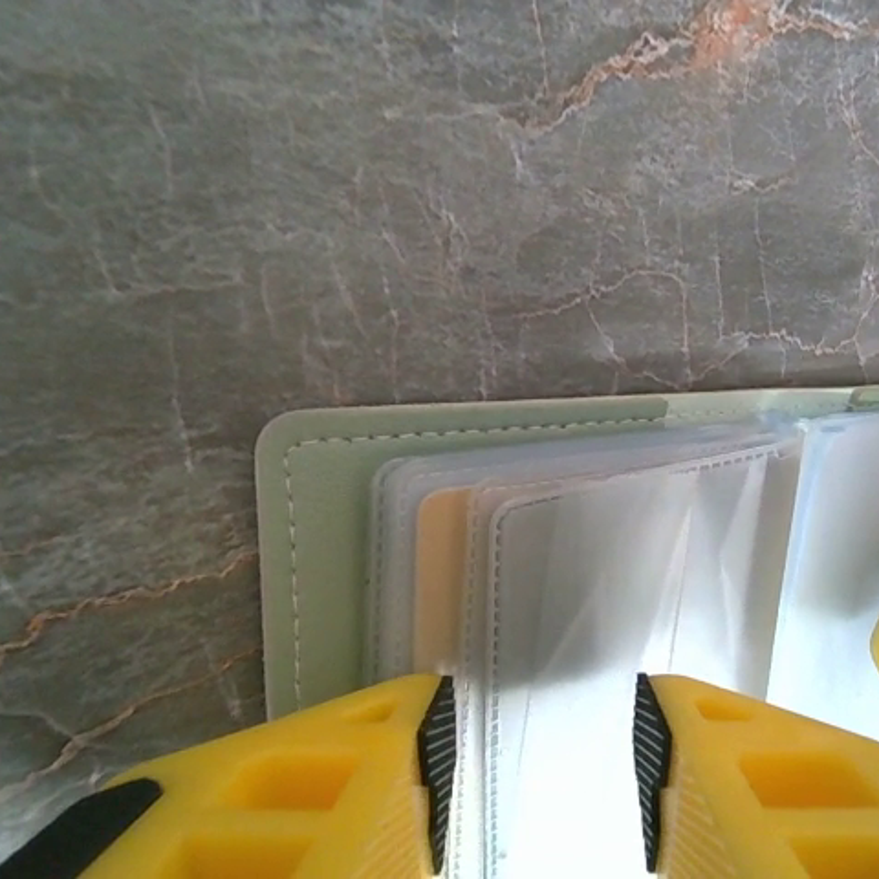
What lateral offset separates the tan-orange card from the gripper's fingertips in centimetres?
1.4 cm left
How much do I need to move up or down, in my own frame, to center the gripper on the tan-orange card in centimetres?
1.6 cm up
